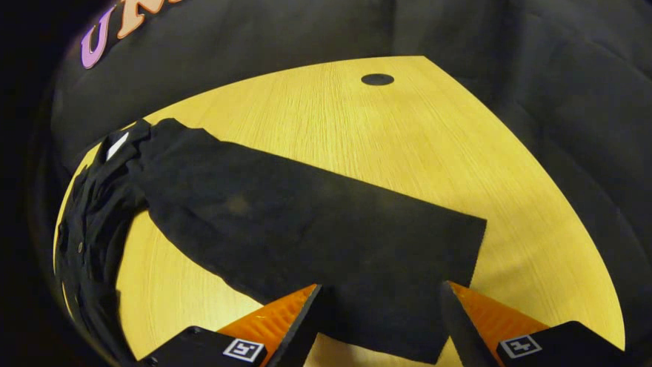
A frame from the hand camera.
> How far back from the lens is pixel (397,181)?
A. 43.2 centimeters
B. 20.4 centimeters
B
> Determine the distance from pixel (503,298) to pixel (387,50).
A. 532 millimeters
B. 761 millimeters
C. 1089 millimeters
A
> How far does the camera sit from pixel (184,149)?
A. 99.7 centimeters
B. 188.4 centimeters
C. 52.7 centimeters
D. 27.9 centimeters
D
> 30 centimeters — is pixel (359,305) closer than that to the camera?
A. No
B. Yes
B
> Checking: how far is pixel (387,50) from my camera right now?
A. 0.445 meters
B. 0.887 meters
A
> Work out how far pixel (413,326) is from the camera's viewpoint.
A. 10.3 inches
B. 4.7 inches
B
